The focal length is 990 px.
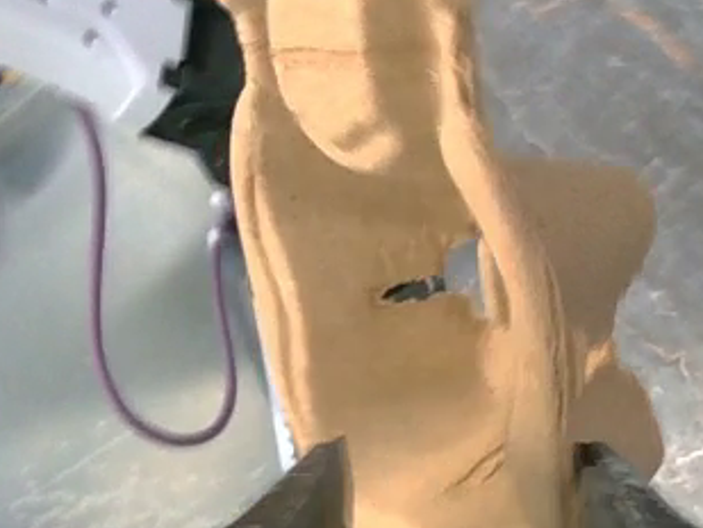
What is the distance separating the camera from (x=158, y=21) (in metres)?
0.496

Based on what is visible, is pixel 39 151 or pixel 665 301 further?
pixel 39 151

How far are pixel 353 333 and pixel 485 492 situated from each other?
0.045 meters

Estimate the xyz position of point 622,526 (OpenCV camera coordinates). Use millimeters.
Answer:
(29, 28, 102)

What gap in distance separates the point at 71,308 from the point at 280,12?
631 mm

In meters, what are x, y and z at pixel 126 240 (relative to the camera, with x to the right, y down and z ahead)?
(-0.161, -0.016, 0.747)

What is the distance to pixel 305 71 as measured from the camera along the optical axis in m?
0.165

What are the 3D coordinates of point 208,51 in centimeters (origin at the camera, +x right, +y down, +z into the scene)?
(-6.8, -10.3, 50.3)

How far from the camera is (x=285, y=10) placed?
0.541 feet

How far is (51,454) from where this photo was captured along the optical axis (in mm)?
723

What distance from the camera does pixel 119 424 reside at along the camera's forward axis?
685mm

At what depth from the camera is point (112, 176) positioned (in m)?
0.783

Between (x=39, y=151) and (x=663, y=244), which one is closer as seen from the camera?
(x=663, y=244)

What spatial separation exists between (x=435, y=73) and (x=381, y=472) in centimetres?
8.8

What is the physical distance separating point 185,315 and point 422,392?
483 mm

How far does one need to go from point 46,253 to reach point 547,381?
720mm

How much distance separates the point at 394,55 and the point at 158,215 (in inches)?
23.44

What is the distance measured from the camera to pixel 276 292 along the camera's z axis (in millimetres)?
206

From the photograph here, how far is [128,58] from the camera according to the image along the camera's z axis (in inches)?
19.10

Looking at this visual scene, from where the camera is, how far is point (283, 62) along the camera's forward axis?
0.551 ft
